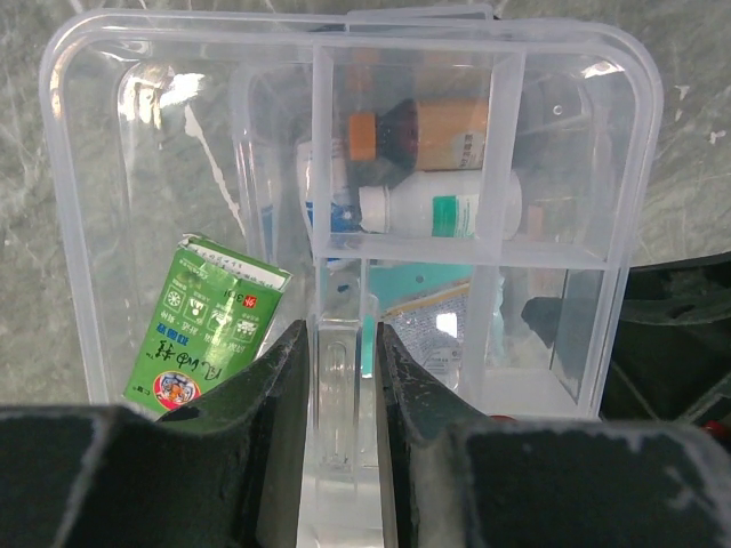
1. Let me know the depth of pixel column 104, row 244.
31.0 cm.
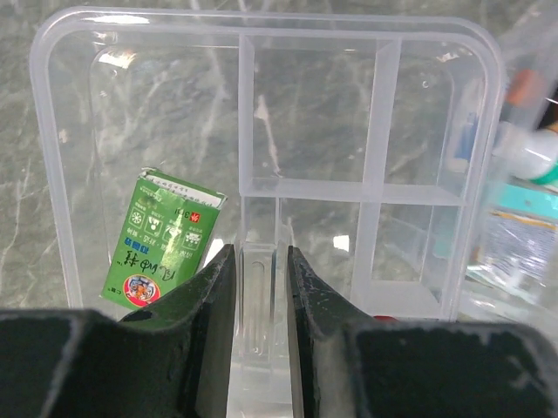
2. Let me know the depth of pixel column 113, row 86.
29.2 cm.
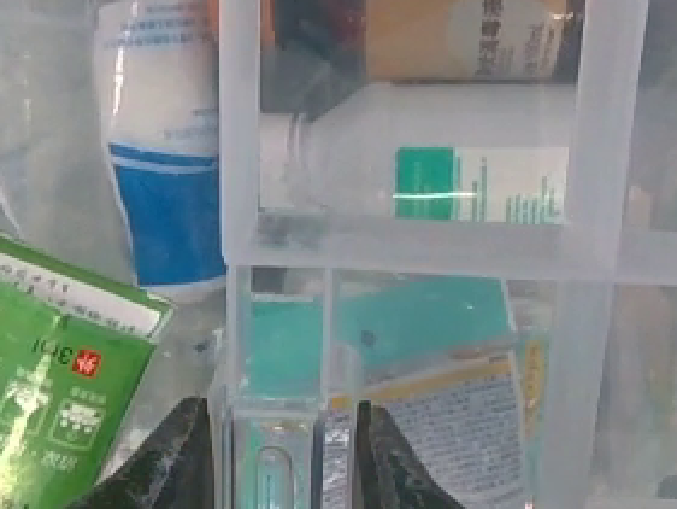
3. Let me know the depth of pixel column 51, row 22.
29.5 cm.
